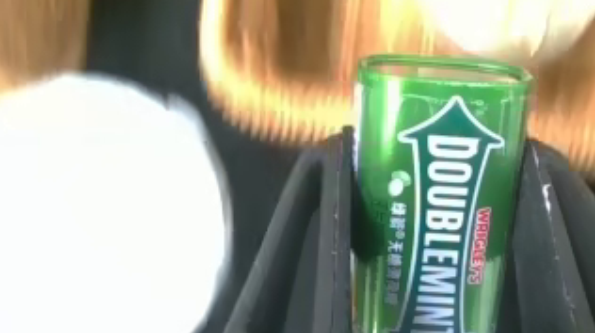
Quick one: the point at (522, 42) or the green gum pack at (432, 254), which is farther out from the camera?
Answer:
point at (522, 42)
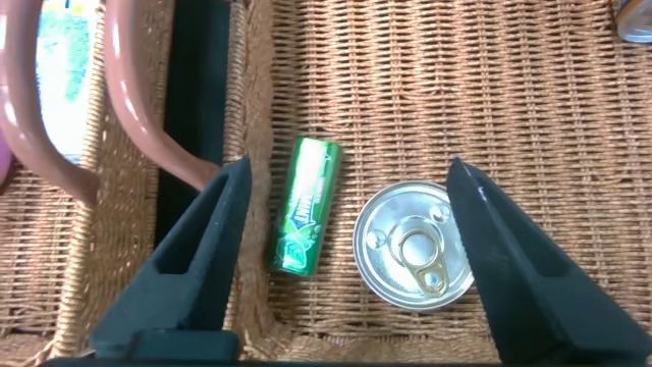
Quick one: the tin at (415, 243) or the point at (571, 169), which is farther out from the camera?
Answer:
point at (571, 169)
